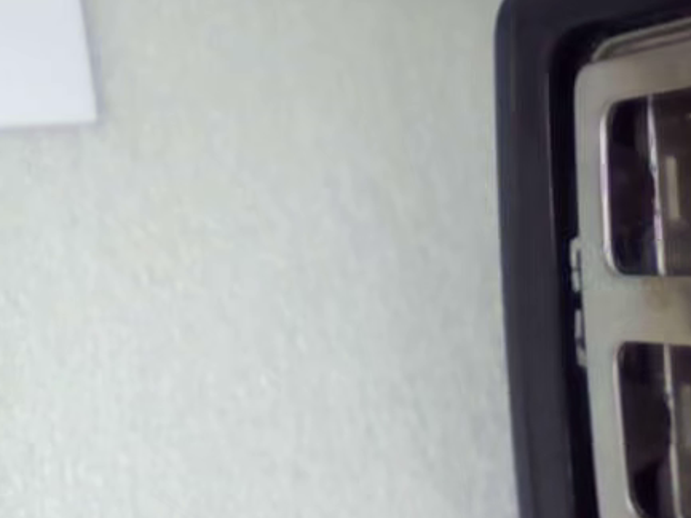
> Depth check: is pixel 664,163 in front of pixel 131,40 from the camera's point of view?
yep
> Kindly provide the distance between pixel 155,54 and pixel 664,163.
About 0.236 meters, straight-line.
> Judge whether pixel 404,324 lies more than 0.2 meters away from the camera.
yep
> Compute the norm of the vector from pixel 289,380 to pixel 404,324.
Best guess: 0.058 meters.
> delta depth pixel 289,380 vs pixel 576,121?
About 0.072 meters.
